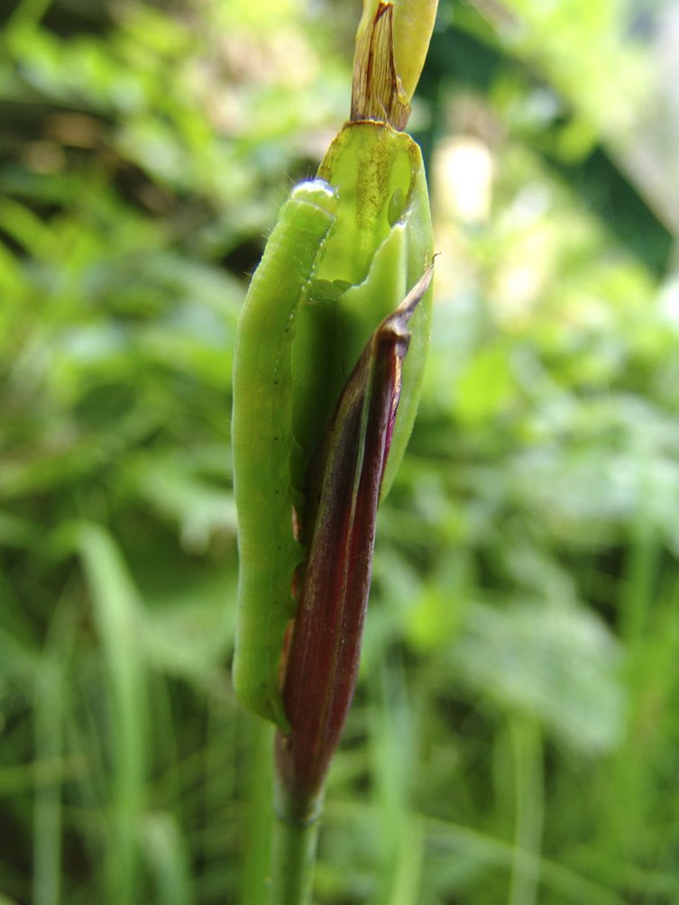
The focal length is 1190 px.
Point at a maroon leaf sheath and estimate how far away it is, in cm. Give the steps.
Location: (340, 561)
Endpoints: (289, 819), (430, 267)
Size in the image = √((430 - 289)² + (819 - 267)²) = 570 px
Real size ≈ 3.6 cm
Distance = focal length · real size / size in the image = 1190 · 3.6 / 570 = 7.5 cm
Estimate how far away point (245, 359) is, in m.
0.070
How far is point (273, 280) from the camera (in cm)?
6.9
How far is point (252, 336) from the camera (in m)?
0.070
